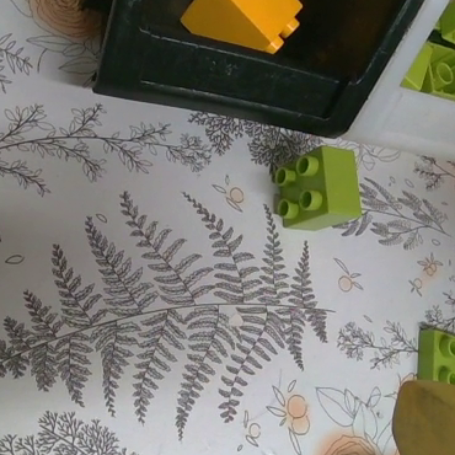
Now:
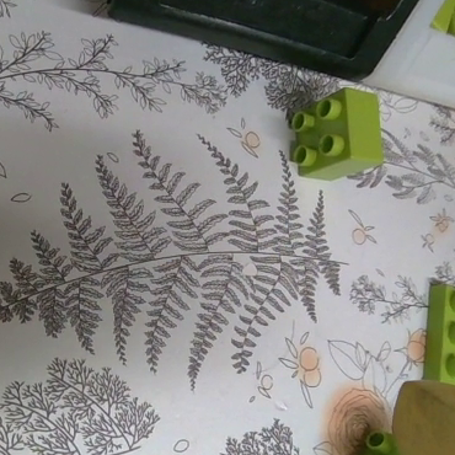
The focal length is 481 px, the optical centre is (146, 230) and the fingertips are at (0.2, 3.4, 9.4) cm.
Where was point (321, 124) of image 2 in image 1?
[301, 180]
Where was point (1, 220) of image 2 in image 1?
out of view
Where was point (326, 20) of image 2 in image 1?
[299, 86]
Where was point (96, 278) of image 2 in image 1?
[86, 333]
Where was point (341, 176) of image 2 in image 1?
[325, 226]
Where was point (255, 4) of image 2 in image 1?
[230, 75]
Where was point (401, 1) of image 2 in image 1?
[369, 67]
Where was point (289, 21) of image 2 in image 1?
[264, 88]
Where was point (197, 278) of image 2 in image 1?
[184, 330]
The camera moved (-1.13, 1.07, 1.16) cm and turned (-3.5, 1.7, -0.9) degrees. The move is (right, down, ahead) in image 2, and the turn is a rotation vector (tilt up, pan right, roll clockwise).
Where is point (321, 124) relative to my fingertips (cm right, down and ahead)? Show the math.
Match in image 1: (301, 180)
Lens distortion: small
Corrected for the turn = (301, 180) rotated by (3.5, -1.7, 0.9) degrees = (288, 153)
Parallax in x = 288 − 321 = -33 px
Pixels from centre = 288 − 146 = 142 px
Depth = (focal length × move right − pixels from centre × move ahead) / parallax = (481 × (-1.13) − 142 × 1.16) / (-33) = (-543.53 − 164.72) / (-33) = -708.25 / (-33) = 21.5 cm
Right of the camera = (x − centre x) × depth / focal length = (321 − 146) × 21.5 / 481 = 7.8 cm
Down from the camera = (y − centre y) × depth / focal length = (124 − 230) × 21.5 / 481 = -4.7 cm
From the fingertips = (right, down, depth) − fingertips = (7.8, -4.7, 21.5) − (0.2, 3.4, 9.4) = (7.6, -8.1, 12.1) cm
Between the fingers? no
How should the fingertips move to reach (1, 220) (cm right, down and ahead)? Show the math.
Match in image 1: out of view, so can't triangulate
Depth ≈ 16.4 cm
Right of the camera = (x − centre x) × depth / focal length = (1 − 146) × 16.4 / 481 = -4.9 cm
Down from the camera = (y − centre y) × depth / focal length = (220 − 230) × 16.4 / 481 = -0.3 cm
From the fingertips = (right, down, depth) − fingertips = (-4.9, -0.3, 16.4) − (0.2, 3.4, 9.4) = (-5.1, -3.7, 7.0) cm
Between the fingers? no
